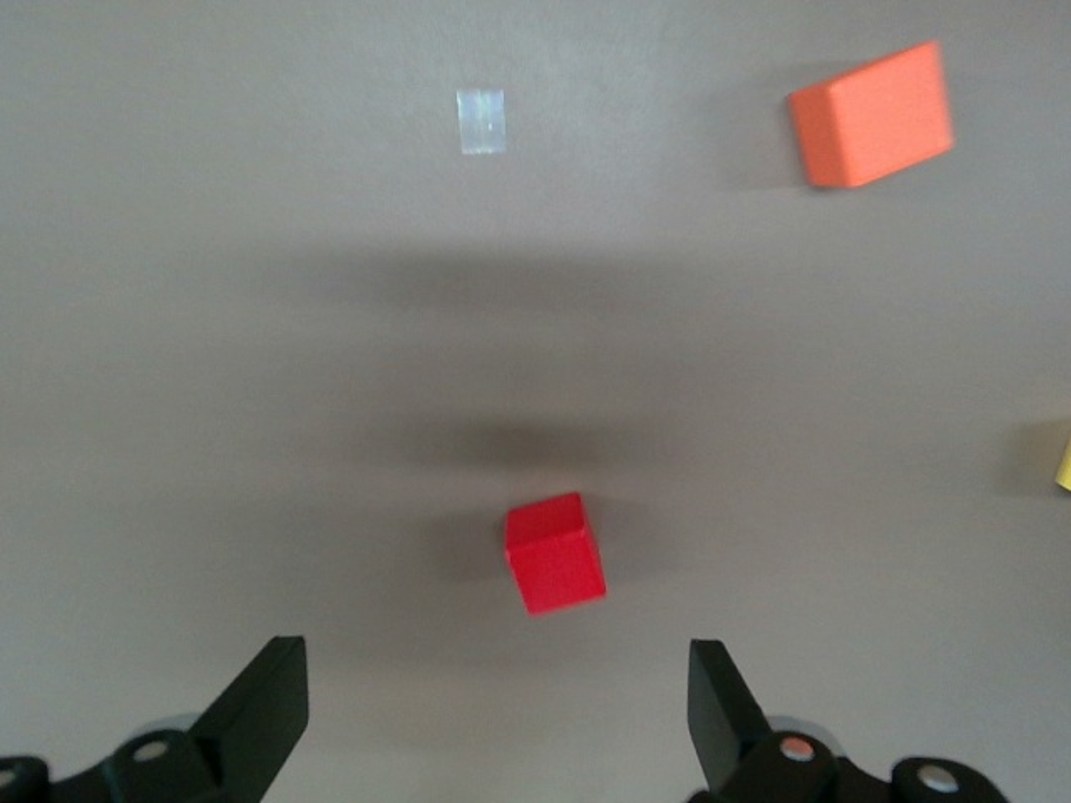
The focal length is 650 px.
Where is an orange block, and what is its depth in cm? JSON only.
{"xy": [872, 121], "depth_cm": 29.8}
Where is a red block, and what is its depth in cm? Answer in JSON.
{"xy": [553, 551], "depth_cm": 37.5}
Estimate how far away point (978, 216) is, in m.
0.363
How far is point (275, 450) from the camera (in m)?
0.395
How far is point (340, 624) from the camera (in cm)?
44.1
